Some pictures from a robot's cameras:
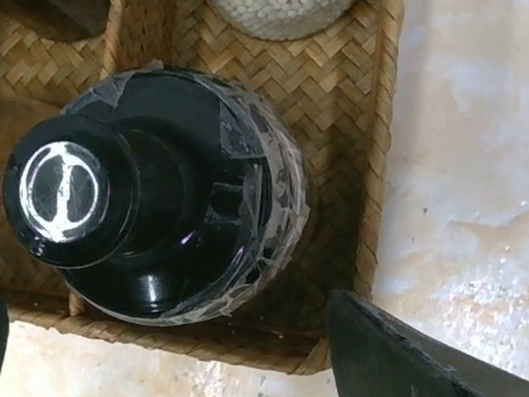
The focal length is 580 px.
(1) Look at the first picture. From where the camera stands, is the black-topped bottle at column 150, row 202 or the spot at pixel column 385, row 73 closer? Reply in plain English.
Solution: Of the spot at pixel column 385, row 73 and the black-topped bottle at column 150, row 202, the one nearer the lens is the black-topped bottle at column 150, row 202.
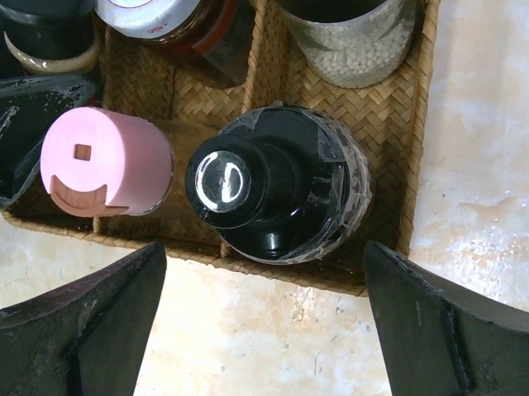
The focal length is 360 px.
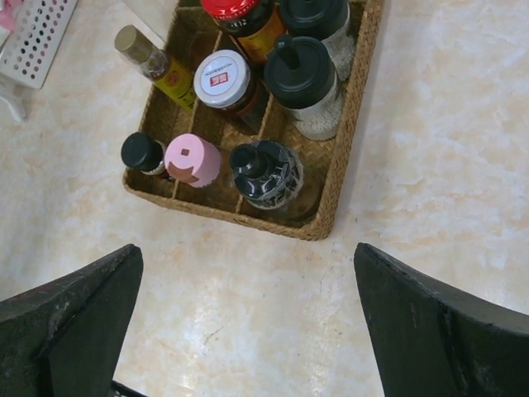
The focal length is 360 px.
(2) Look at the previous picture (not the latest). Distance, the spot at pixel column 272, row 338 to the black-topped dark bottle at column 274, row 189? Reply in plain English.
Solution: In the real scene, the spot at pixel column 272, row 338 and the black-topped dark bottle at column 274, row 189 are separated by 0.170 meters, point to point.
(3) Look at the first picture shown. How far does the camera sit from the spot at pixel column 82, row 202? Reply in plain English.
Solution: From where the picture was taken, the spot at pixel column 82, row 202 is about 0.087 meters away.
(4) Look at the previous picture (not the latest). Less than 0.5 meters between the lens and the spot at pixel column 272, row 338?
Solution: Yes.
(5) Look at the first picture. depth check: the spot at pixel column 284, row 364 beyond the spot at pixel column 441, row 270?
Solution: No.
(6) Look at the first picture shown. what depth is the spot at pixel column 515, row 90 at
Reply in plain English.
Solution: As far as I can tell, the spot at pixel column 515, row 90 is 0.220 meters from the camera.
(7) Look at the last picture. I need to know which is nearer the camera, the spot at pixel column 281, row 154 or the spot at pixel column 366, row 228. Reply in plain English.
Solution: Measured from the camera, the closer of the spot at pixel column 281, row 154 and the spot at pixel column 366, row 228 is the spot at pixel column 281, row 154.
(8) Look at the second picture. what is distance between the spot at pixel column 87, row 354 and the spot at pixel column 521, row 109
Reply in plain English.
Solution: The direct distance between the spot at pixel column 87, row 354 and the spot at pixel column 521, row 109 works out to 0.231 meters.
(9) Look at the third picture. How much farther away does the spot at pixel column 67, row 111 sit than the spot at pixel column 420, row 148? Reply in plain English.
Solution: The extra depth of the spot at pixel column 67, row 111 over the spot at pixel column 420, row 148 is 0.219 meters.
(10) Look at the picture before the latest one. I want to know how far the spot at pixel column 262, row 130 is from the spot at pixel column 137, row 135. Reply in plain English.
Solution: The 3D distance between the spot at pixel column 262, row 130 and the spot at pixel column 137, row 135 comes to 0.062 meters.
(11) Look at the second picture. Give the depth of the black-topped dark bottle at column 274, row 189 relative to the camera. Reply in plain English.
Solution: Relative to the camera, the black-topped dark bottle at column 274, row 189 sits at a depth of 0.098 meters.
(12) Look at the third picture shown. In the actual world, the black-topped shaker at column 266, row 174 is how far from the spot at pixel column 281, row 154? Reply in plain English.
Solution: In the real scene, the black-topped shaker at column 266, row 174 and the spot at pixel column 281, row 154 are separated by 0.022 meters, point to point.
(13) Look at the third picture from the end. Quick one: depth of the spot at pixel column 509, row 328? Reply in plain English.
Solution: From where the picture was taken, the spot at pixel column 509, row 328 is about 0.216 meters away.
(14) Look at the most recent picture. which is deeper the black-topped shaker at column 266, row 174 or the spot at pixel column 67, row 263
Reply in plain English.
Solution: Of the black-topped shaker at column 266, row 174 and the spot at pixel column 67, row 263, the one with the larger depth is the spot at pixel column 67, row 263.
